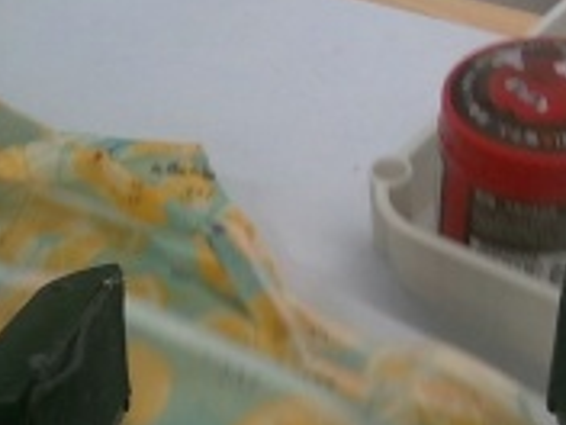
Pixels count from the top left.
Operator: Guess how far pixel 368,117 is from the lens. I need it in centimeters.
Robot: 34.9cm
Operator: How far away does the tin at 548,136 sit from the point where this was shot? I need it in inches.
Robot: 7.9in
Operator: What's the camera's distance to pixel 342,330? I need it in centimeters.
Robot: 24.7cm
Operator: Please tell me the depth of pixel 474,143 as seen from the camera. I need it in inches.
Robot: 8.1in
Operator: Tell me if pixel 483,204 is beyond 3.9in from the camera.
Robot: yes
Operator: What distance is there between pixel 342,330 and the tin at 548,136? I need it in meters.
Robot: 0.096m
